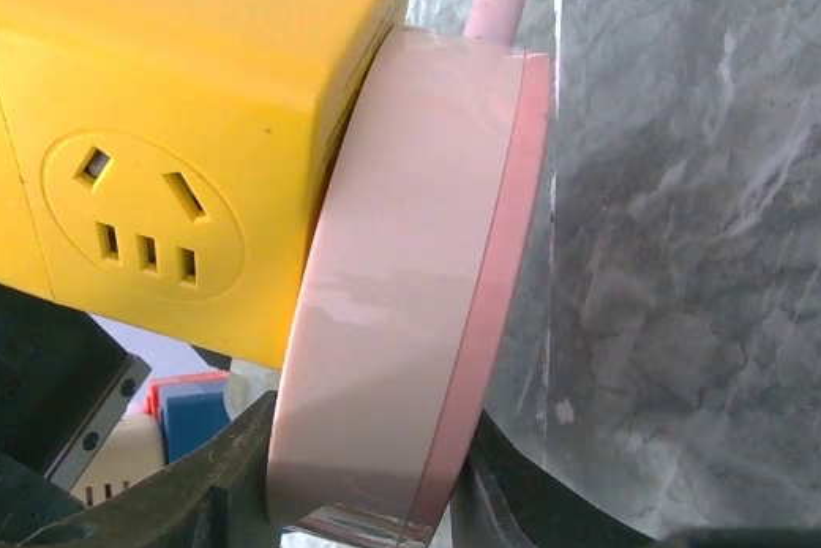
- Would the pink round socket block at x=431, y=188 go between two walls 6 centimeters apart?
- yes
